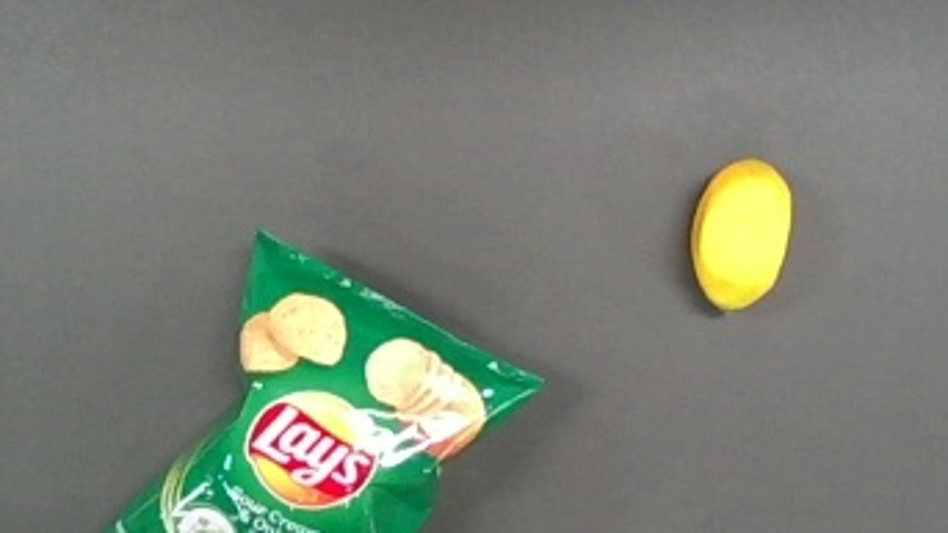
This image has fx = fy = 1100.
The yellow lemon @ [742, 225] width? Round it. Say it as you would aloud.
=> two inches
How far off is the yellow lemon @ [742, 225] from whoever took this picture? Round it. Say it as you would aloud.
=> twenty-one inches
